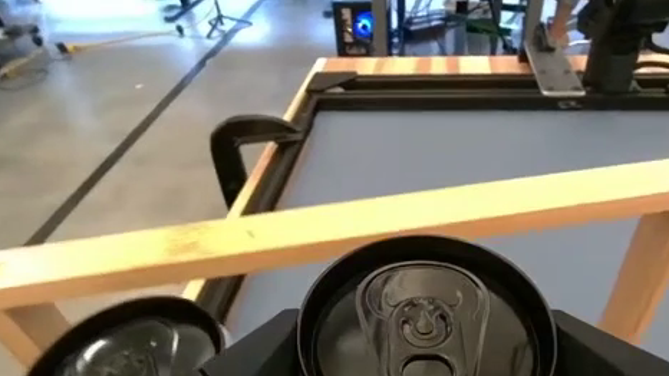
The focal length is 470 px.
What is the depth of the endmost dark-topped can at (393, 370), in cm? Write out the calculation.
Physical size ≈ 4.9 cm
Edge pixels: (302, 370), (553, 370)
Size in pixels = 553 - 302 = 251 px
Distance = focal length × physical size / size in pixels = 470 × 4.9 / 251 = 9.2 cm
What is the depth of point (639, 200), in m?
0.162
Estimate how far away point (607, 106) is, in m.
0.570
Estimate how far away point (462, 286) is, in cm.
10.3
